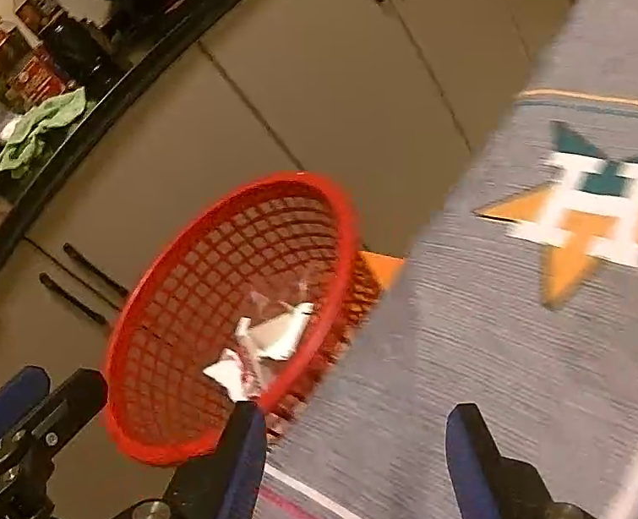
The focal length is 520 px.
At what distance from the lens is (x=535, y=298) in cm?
19.4

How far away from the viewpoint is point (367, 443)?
7.71 inches

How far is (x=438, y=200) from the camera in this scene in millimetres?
1196

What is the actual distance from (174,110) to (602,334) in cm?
71.5

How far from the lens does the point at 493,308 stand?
20.2 cm

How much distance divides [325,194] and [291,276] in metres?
0.110

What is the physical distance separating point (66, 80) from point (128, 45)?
12.8 cm

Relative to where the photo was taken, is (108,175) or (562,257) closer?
(562,257)

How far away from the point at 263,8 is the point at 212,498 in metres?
0.852

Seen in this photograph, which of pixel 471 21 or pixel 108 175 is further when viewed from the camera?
pixel 471 21

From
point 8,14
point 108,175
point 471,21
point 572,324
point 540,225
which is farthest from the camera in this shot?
point 471,21

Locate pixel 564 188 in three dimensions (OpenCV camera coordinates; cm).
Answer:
(11.2, -3.4, 21.9)

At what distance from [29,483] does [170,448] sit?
116mm

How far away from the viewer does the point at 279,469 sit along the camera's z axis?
21.1 cm

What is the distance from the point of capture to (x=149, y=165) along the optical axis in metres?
0.747

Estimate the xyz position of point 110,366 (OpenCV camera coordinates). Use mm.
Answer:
(-146, 73, 336)

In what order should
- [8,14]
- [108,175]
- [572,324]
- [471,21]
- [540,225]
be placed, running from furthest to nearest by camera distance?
1. [471,21]
2. [8,14]
3. [108,175]
4. [540,225]
5. [572,324]

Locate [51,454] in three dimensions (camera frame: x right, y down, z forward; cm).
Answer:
(-10.2, 7.2, 16.7)

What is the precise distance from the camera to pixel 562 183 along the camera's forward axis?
0.222 metres

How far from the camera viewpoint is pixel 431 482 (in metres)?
0.172

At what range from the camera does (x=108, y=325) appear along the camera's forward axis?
75.9 centimetres

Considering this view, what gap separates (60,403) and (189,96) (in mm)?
664

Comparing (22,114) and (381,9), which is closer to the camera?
(22,114)
